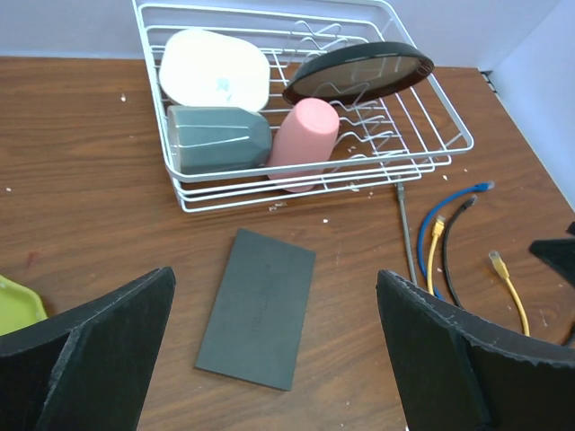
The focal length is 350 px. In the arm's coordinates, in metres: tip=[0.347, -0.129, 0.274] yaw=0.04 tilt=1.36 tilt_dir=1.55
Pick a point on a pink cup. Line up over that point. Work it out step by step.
Pink cup: at (306, 136)
Going straight down, the gripper lands at: (217, 354)
Offset right in the picture ≈ 0.067 m
Offset up in the picture ≈ 0.216 m
Picture right, in the arm's axes = (cos(yaw), sin(yaw)) = (cos(0.04), sin(0.04)) = (0.999, 0.040)
Picture up, in the arm's axes = (-sin(yaw), cos(yaw)) = (-0.040, 0.999)
Move = offset right × picture right + offset up × picture up = 0.067 × (0.999, 0.040) + 0.216 × (-0.040, 0.999) = (0.058, 0.218) m
Goal = tip + move = (0.347, -0.129) + (0.058, 0.218) = (0.405, 0.089) m
Length of the move = √(0.058² + 0.218²) = 0.226 m
Lined up already (within 0.02 m)? 0.226 ≥ 0.02, so no
